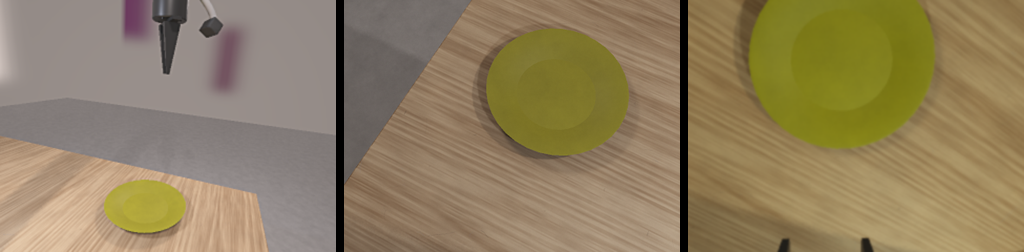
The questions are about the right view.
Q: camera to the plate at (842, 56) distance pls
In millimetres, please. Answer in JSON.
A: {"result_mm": 396}
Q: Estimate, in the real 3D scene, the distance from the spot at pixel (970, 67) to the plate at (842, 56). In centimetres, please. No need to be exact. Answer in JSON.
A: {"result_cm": 14}
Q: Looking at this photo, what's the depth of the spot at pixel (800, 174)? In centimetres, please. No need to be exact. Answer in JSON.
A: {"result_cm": 46}
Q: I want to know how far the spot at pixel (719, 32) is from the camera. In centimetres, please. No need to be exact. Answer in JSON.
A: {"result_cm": 38}
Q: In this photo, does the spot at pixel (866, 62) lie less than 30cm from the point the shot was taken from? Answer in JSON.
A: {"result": false}
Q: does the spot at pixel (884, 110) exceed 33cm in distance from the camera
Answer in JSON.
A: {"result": true}
